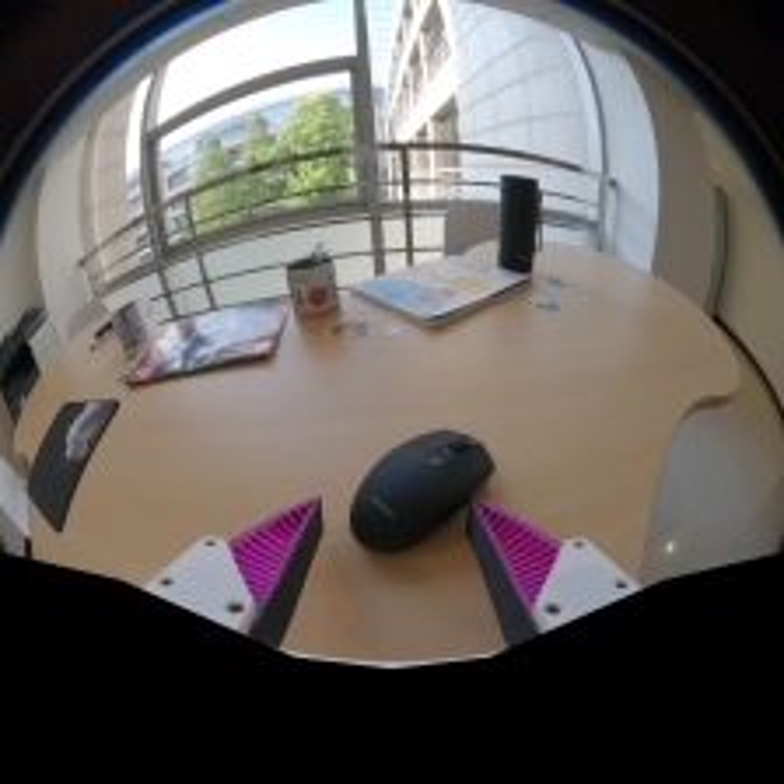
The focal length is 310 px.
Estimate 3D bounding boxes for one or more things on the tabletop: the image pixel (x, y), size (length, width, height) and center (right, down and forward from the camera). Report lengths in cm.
black computer mouse: [425, 481]; [10.1, 5.6, 4.1]; [2.0, 6.6, 19.3] cm

